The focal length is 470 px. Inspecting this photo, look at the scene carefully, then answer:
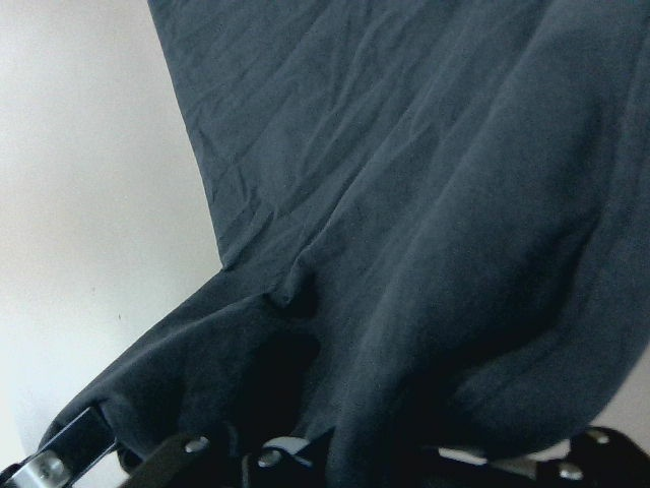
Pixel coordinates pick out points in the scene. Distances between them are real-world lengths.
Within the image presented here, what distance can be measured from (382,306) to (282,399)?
0.359ft

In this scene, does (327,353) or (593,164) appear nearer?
(593,164)

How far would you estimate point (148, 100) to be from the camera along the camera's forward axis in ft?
1.291

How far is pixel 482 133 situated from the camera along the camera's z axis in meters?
0.155

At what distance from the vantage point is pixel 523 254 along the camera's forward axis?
13.7 cm

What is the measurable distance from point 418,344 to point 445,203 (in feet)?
0.146

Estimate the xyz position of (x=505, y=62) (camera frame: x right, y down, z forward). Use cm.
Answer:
(7.0, -7.0, 18.3)

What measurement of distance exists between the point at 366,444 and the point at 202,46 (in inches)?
11.69

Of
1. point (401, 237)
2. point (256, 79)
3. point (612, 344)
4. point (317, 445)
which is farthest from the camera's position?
point (256, 79)

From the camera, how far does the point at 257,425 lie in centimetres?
22.5

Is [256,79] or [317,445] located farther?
[256,79]

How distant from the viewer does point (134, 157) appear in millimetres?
415

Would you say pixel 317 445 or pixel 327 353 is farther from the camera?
pixel 327 353

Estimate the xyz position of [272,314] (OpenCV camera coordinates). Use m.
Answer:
(-0.028, 0.037, 0.242)

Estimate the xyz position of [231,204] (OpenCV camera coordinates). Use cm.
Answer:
(-6.3, -2.5, 31.3)

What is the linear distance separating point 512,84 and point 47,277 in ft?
1.764

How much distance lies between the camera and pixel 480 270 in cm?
13.6

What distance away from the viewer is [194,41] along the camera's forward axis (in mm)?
333

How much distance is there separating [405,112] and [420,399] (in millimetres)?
150

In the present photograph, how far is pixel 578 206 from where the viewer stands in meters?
0.138

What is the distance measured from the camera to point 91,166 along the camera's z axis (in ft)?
1.506

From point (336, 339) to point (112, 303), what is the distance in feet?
0.983

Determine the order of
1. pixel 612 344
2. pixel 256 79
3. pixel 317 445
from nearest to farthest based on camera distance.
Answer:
pixel 317 445
pixel 612 344
pixel 256 79
